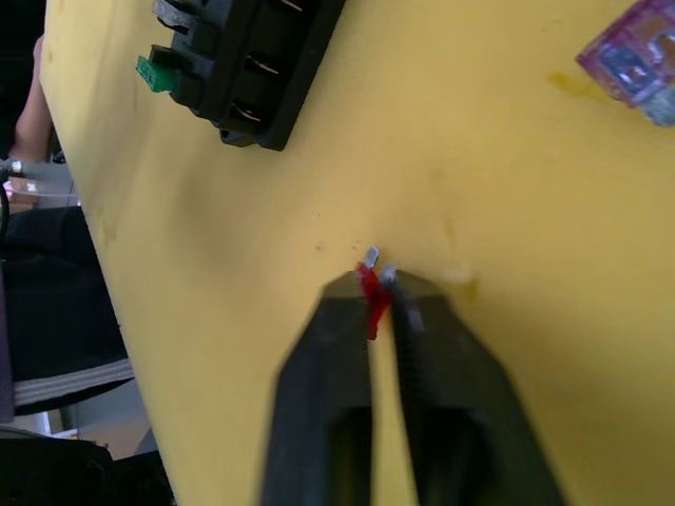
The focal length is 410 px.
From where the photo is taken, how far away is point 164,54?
126 mm

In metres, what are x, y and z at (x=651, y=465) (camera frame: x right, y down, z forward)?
(0.052, 0.036, 0.068)

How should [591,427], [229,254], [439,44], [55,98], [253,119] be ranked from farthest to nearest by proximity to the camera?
1. [55,98]
2. [229,254]
3. [253,119]
4. [439,44]
5. [591,427]

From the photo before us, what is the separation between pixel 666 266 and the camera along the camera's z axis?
6.8cm

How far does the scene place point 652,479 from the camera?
6.7 cm

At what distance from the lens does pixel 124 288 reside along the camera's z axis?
0.825 feet

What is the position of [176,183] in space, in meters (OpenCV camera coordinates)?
(-0.078, -0.032, 0.199)

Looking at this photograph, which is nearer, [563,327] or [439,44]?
[563,327]

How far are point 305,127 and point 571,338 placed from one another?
97 mm

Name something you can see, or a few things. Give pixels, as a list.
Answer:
- red fuse (369,296)

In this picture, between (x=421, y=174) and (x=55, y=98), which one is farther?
(x=55, y=98)

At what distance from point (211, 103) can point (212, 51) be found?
0.01m

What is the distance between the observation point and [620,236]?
0.07m

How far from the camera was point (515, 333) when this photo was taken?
84 millimetres

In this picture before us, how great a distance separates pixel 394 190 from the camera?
0.352 feet

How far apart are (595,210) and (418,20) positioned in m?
0.06

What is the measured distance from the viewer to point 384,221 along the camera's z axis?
109mm
